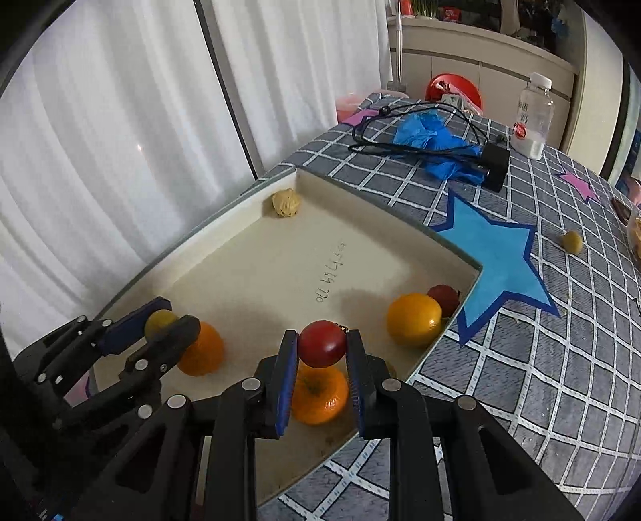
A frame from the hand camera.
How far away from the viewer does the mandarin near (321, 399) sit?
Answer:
I'd say 11.6 cm.
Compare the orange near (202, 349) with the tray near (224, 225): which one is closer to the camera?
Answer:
It's the orange.
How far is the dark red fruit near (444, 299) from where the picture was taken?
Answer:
The dark red fruit near (444, 299) sits about 15.0 cm away.
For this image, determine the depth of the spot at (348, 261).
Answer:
I'd say 20.1 cm.
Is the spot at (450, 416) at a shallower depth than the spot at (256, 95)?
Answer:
Yes
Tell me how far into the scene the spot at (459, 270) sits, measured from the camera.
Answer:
Estimated at 15.7 cm.
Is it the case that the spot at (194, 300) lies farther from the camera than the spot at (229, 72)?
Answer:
No
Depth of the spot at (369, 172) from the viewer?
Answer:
The depth is 28.1 cm.
